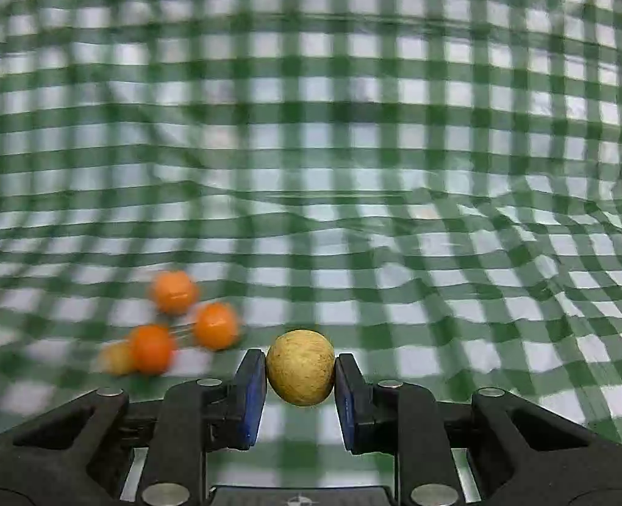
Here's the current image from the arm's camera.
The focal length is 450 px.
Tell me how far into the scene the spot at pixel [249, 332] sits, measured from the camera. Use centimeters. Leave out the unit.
36.5

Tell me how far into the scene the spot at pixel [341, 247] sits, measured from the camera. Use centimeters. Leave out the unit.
47.7

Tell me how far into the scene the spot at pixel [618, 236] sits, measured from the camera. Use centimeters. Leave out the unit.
49.3

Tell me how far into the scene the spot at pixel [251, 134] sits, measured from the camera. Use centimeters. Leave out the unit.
55.1

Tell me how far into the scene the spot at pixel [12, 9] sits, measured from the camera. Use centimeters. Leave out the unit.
48.2

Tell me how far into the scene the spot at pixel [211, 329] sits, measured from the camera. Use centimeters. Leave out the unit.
34.1

